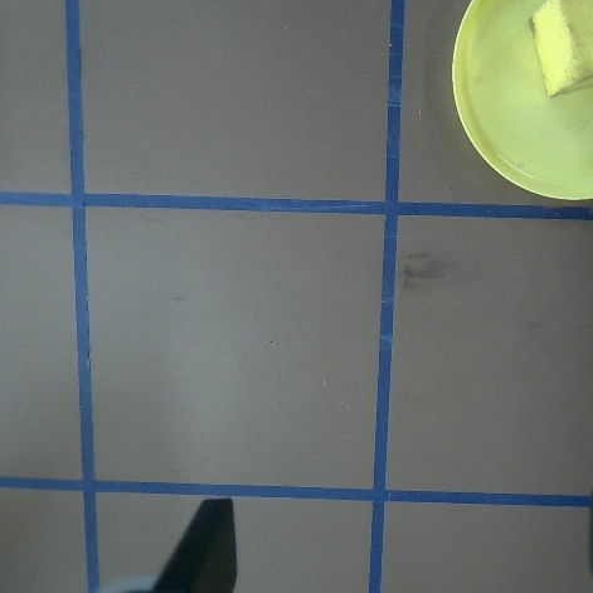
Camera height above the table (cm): 45.5
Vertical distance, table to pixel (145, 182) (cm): 0.0
